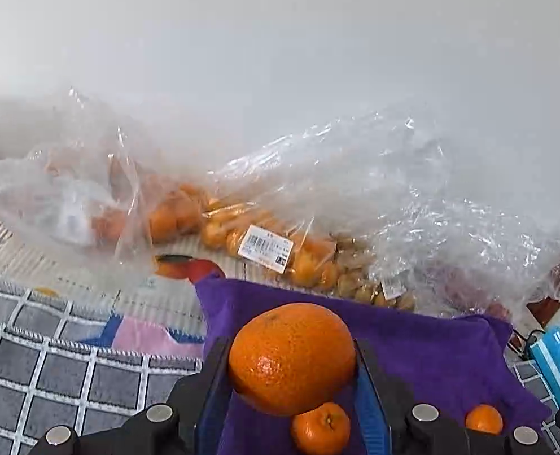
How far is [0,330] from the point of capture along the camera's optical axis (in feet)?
0.659

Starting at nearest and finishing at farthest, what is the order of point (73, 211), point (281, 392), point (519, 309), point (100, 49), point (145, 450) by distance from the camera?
point (145, 450), point (281, 392), point (73, 211), point (100, 49), point (519, 309)

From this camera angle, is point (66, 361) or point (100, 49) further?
point (100, 49)

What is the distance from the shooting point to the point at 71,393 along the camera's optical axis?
0.193 m

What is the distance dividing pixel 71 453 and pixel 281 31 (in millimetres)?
426

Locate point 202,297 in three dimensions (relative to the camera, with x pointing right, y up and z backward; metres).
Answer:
(-0.068, -0.061, -0.294)

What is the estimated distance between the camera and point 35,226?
31.6 cm

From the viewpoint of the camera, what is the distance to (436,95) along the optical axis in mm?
415

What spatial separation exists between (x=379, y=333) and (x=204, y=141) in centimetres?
30.9

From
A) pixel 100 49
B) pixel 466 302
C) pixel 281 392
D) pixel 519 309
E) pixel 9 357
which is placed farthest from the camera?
pixel 519 309

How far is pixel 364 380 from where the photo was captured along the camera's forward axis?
9.1cm

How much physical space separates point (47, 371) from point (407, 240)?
15.30 inches

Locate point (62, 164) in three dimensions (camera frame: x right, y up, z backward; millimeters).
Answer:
(-209, 65, -285)

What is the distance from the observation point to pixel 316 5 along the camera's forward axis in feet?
1.165

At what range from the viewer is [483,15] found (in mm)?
356

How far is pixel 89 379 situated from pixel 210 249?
0.215 m

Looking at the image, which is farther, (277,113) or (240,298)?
(277,113)

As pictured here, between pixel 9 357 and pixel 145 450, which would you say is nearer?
pixel 145 450

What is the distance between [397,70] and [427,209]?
0.184 meters

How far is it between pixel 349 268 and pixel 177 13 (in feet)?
1.226

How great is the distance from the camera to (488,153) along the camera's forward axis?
1.507ft

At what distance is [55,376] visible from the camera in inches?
7.80

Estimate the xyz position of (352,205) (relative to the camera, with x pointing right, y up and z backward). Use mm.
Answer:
(88, 27, -416)
